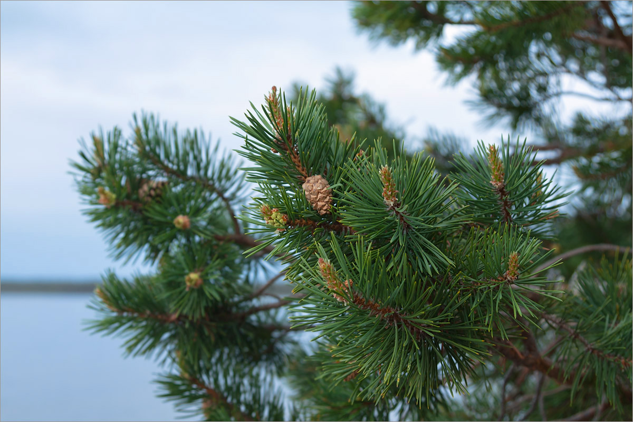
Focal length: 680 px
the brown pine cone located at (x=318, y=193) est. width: 1 in.
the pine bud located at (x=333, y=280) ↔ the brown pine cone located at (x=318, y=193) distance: 4 in.
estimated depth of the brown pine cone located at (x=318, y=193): 26 in.
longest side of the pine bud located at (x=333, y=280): 2 in.
